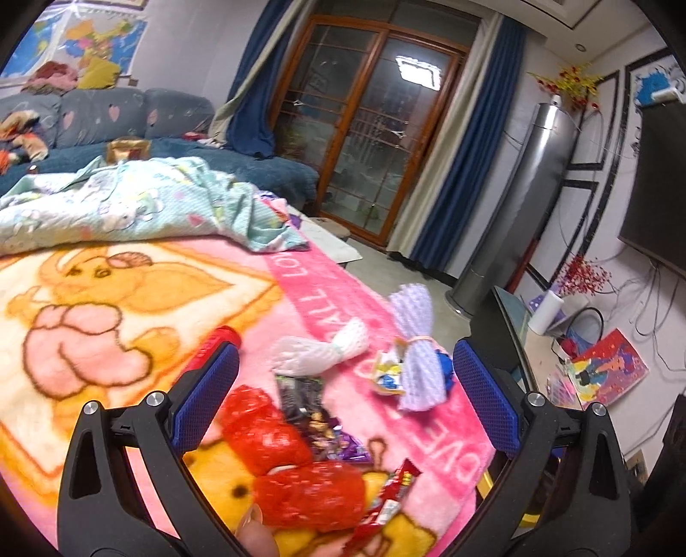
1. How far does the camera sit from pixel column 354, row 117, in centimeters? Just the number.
229.4
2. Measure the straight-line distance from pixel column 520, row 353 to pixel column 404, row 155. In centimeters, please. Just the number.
207.4
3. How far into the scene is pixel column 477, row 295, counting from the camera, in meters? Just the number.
1.832
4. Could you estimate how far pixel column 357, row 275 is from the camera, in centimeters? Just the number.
185.5
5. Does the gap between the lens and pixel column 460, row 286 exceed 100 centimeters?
yes
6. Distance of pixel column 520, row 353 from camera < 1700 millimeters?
yes
